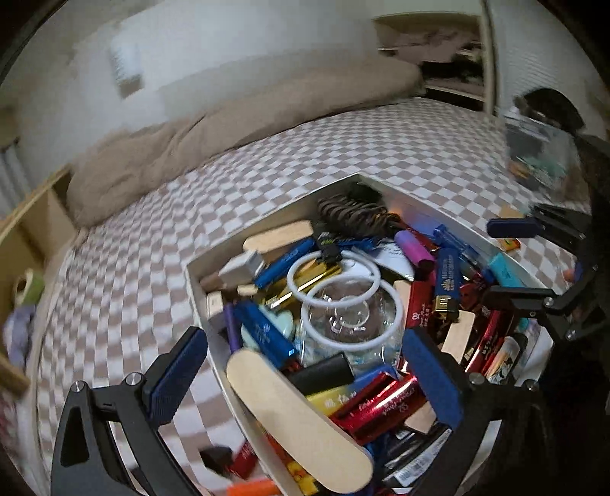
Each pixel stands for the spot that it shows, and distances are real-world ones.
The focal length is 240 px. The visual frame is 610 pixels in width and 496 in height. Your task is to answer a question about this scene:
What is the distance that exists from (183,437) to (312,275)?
249 millimetres

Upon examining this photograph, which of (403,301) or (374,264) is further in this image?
(374,264)

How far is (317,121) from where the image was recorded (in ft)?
2.985

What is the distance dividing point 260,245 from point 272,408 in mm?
170

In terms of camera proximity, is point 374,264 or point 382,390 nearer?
point 382,390

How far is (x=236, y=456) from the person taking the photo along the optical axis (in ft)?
0.571

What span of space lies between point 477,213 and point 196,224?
0.611 m

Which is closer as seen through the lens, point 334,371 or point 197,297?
point 334,371

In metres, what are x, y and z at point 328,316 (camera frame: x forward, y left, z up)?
(0.184, -0.021, -0.044)

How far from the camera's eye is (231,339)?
0.197m

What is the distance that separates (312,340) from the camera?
18.8 centimetres

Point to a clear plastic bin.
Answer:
(541, 152)

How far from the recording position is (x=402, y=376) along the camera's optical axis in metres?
0.136

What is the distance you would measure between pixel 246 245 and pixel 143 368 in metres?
0.252

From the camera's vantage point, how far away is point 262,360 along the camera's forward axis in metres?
0.160

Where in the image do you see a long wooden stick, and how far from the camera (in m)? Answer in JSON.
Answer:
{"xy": [297, 416], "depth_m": 0.127}

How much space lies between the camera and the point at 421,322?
155 millimetres

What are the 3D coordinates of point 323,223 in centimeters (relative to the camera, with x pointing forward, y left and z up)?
(26.7, -2.5, 4.4)

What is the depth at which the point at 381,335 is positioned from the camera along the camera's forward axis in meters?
0.154
